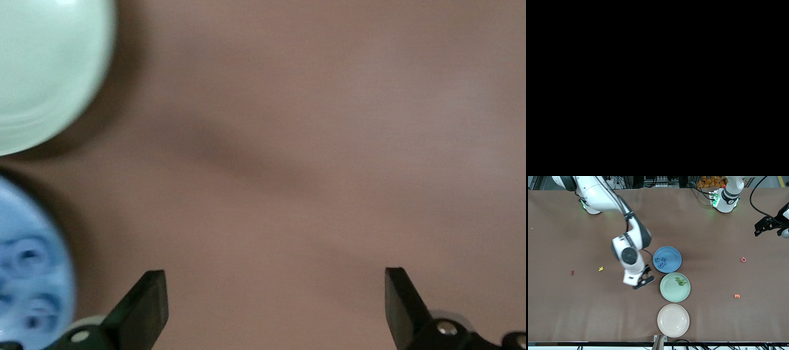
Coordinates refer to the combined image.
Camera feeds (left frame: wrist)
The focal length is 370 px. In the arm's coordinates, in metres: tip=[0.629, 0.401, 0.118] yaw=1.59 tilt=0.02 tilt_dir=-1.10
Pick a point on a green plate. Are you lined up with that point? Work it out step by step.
Green plate: pixel (40, 32)
Going straight down, the gripper lands at: (288, 198)
Error right in the image ≈ -0.173 m
Error up in the image ≈ 0.123 m
Image right, in the arm's axes = (cos(yaw), sin(yaw)) = (cos(1.59), sin(1.59)) = (-0.019, 1.000)
Image up, in the arm's axes = (-sin(yaw), cos(yaw)) = (-1.000, -0.019)
Move = error right × image right + error up × image up = -0.173 × (-0.019, 1.000) + 0.123 × (-1.000, -0.019) = (-0.120, -0.175) m
Target = tip + move = (0.629, 0.401) + (-0.120, -0.175) = (0.509, 0.226) m
Distance to move = √((-0.120)² + (-0.175)²) = 0.212 m
Lined up (within 0.02 m)? 0.212 ≥ 0.02, so no
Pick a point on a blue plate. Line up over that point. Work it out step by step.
Blue plate: pixel (31, 214)
Going straight down, the gripper lands at: (288, 198)
Error right in the image ≈ -0.194 m
Error up in the image ≈ -0.009 m
Image right, in the arm's axes = (cos(yaw), sin(yaw)) = (cos(1.59), sin(1.59)) = (-0.019, 1.000)
Image up, in the arm's axes = (-sin(yaw), cos(yaw)) = (-1.000, -0.019)
Move = error right × image right + error up × image up = -0.194 × (-0.019, 1.000) + (-0.009) × (-1.000, -0.019) = (0.013, -0.194) m
Target = tip + move = (0.629, 0.401) + (0.013, -0.194) = (0.642, 0.207) m
Distance to move = √(0.013² + (-0.194)²) = 0.194 m
Lined up before the move (within 0.02 m)? 0.194 ≥ 0.02, so no
